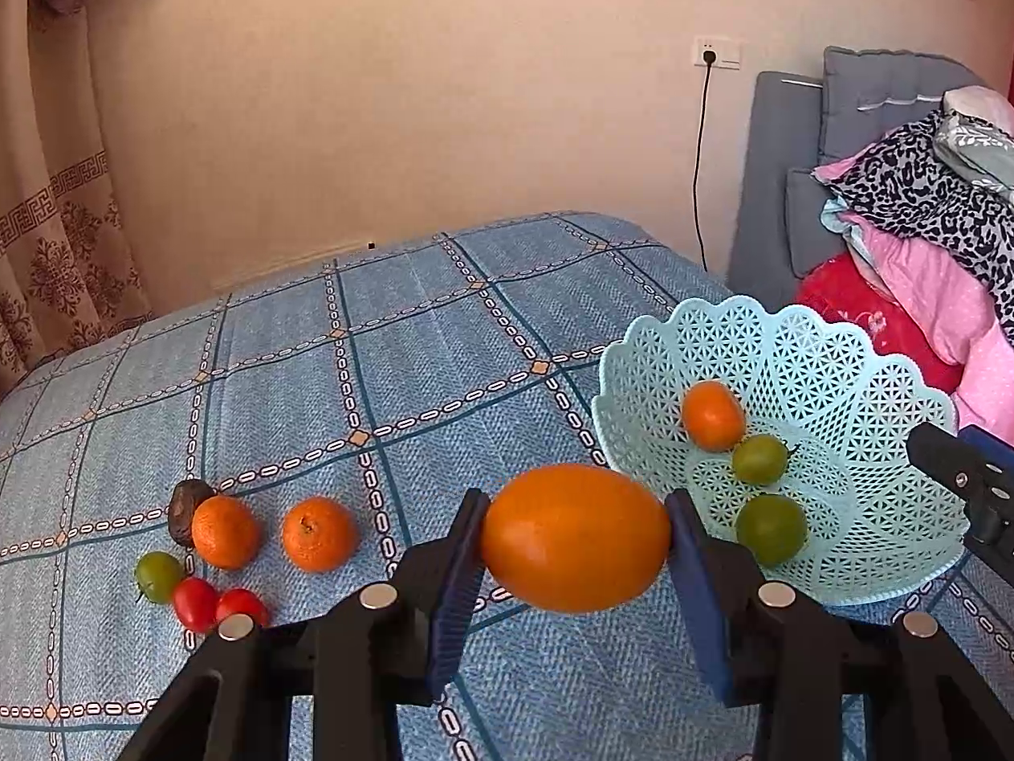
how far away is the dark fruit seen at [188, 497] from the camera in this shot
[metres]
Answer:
It's about 0.212 m away.
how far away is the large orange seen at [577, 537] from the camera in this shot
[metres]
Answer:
It's about 0.100 m away.
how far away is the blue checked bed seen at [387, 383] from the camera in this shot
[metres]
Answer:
It's about 0.325 m away.
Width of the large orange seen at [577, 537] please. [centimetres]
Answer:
About 4.2 cm.
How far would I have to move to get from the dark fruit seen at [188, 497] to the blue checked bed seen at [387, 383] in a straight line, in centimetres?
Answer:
~15.8 cm
